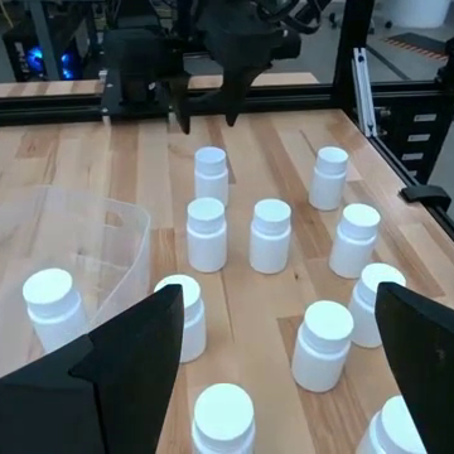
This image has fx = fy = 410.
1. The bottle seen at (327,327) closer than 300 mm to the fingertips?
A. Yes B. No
A
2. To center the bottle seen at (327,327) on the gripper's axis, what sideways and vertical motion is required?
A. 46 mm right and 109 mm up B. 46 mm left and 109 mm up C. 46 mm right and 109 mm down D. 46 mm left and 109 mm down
C
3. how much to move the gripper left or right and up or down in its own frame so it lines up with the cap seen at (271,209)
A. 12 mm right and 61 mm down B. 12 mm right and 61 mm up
A
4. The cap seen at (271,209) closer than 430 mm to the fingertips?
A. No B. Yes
B
